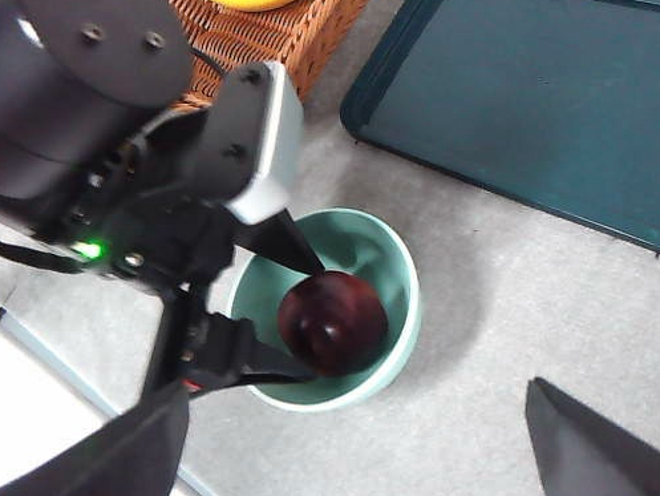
Estimate depth: the plum at 332,321. Give it in cm. A rough figure will do. 33 cm.
How do pixel 511,447 and pixel 21,283 compare, which is closer to the camera? Pixel 511,447.
Would you say pixel 393,39 or pixel 610,323 is farther from the camera? Pixel 393,39.
State how much farther from the camera pixel 474,169 is than pixel 128,250. Give it in cm. A rough figure will do. 14 cm.
what depth is pixel 549,100 at
Give it in cm. A rough figure will do. 38 cm.
Give an estimate of the distance between pixel 128,250 and the plum at 332,321. Give it in cm. A rough figure will do. 12 cm.
